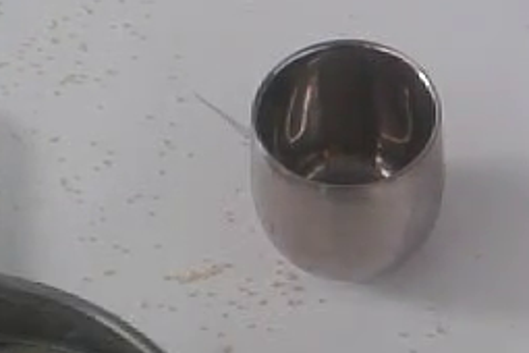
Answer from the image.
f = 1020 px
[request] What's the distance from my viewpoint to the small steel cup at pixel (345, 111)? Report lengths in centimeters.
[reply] 40.3
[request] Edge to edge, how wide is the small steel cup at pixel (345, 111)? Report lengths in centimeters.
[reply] 6.7
